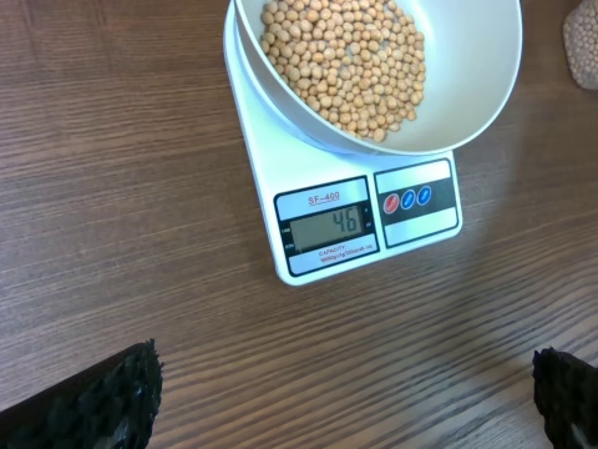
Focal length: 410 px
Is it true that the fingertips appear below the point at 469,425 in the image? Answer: no
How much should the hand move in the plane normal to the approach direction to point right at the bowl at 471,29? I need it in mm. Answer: 74 millimetres to the right, then 71 millimetres up
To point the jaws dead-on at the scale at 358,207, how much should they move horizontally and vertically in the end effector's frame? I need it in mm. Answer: 1 millimetre to the right, then 39 millimetres down
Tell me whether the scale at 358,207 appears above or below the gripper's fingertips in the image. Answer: above
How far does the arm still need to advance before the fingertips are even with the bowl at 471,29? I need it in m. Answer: 0.219 metres
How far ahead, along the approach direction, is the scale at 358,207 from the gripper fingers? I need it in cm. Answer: 18.4 centimetres
